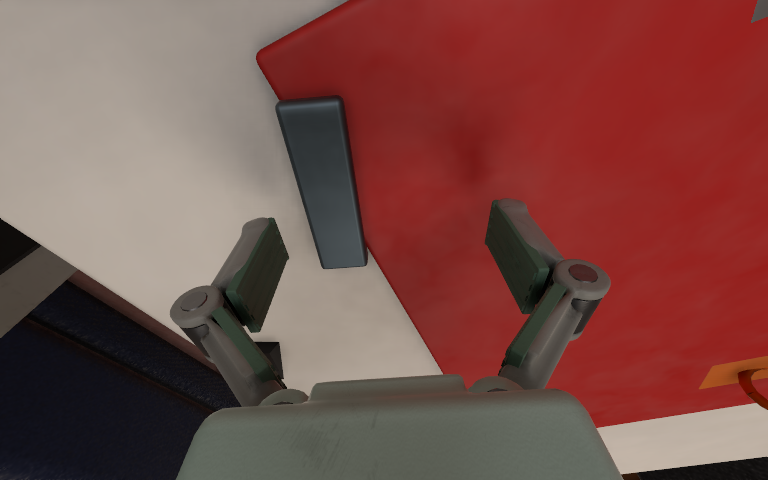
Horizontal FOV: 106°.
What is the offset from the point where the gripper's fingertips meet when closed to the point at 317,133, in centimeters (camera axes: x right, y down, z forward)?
(-3.0, -4.3, -0.6)

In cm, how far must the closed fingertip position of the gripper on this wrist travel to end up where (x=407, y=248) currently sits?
4.9

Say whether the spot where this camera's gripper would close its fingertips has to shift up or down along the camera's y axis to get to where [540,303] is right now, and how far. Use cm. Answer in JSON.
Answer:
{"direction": "down", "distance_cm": 2.3}

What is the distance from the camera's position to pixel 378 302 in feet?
0.744

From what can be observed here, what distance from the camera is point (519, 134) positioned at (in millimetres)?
139

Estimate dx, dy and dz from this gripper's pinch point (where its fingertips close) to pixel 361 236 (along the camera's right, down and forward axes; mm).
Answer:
(-13, 3, 32)

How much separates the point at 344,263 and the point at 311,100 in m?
0.094

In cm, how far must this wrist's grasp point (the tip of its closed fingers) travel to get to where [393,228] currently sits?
3.6

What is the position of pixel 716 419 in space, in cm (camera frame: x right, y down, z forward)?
(46.4, 25.1, 40.4)

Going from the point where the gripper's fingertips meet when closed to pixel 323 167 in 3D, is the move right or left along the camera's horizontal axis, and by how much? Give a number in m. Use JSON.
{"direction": "left", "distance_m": 0.029}

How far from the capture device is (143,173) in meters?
0.155

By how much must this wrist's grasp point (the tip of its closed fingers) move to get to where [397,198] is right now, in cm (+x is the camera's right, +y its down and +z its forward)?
(0.7, -1.8, 2.3)

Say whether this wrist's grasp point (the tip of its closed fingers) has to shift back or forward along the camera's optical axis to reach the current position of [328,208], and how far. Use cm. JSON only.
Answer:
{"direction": "forward", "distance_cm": 1.9}

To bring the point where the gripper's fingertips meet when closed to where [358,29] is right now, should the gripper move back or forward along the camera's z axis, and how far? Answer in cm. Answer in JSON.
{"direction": "back", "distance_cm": 2.5}

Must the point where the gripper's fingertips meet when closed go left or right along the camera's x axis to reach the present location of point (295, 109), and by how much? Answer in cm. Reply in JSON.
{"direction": "left", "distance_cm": 3.8}

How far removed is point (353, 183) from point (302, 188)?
0.086 feet

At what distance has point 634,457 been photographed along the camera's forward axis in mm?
510

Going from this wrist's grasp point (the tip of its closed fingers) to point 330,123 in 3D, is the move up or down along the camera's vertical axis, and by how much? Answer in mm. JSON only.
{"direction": "up", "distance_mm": 46}

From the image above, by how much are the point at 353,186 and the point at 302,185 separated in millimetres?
26

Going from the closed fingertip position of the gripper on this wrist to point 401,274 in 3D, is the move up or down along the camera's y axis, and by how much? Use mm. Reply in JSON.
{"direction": "down", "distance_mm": 29}
